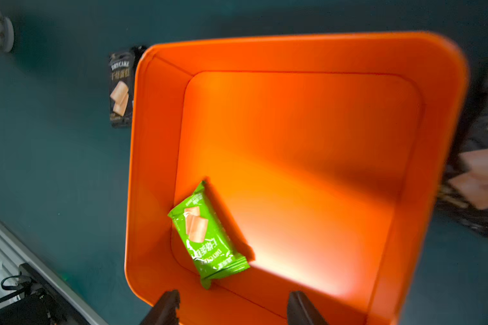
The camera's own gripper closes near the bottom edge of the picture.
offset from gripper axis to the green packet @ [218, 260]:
left by 0.2 inches, then down by 2.1 inches
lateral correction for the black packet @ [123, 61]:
left by 4.2 inches
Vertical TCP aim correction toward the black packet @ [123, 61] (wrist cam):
up
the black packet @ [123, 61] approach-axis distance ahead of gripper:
7.5 inches
